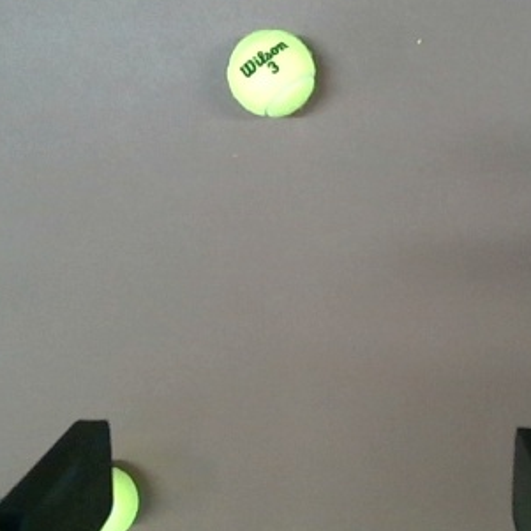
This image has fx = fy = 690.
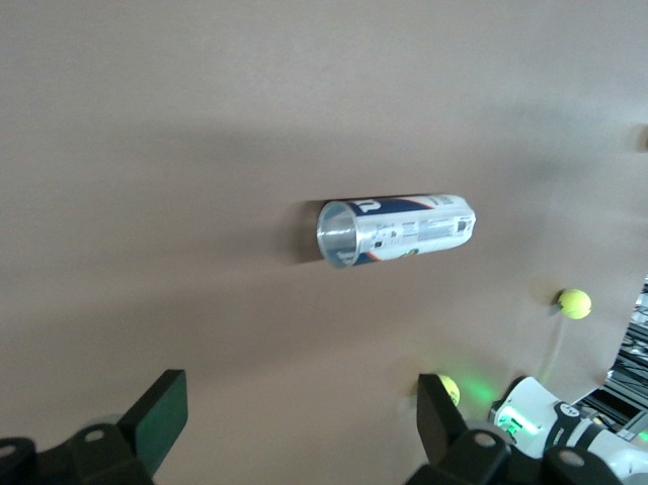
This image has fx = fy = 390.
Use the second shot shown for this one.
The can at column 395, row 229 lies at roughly 43.6 centimetres from the camera.
